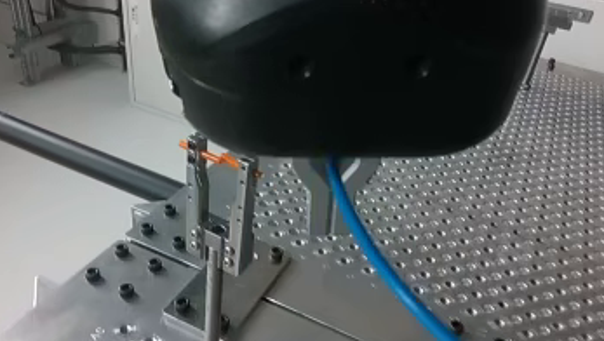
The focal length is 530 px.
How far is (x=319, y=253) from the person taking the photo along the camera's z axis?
0.426 m

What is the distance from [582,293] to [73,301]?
1.255 ft

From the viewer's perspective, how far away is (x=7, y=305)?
1188 millimetres

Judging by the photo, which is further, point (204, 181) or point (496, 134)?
point (496, 134)

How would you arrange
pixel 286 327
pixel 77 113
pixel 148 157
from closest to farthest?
pixel 286 327, pixel 148 157, pixel 77 113

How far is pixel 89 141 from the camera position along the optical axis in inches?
68.38

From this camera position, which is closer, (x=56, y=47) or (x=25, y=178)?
(x=25, y=178)

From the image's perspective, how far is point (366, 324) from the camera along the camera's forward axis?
369 millimetres

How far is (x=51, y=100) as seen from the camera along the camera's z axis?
6.356ft

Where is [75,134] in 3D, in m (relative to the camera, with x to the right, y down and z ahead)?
(-0.756, -0.119, 1.761)

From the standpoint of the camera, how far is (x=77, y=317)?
343mm

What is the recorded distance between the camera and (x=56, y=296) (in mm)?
356

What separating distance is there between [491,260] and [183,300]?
25.4 centimetres

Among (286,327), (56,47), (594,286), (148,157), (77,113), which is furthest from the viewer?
(56,47)

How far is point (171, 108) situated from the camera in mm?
1900

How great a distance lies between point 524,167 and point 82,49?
1.956 meters

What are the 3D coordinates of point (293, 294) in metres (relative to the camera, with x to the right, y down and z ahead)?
(-0.006, 0.091, 0.383)

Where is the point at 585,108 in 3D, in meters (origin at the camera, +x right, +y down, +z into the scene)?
(0.387, -0.084, 0.739)

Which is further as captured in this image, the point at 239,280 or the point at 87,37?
the point at 87,37

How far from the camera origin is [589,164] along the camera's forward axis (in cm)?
60.5

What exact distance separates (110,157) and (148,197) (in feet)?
0.210

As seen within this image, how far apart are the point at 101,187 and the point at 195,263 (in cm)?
126.4

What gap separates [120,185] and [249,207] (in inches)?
13.80
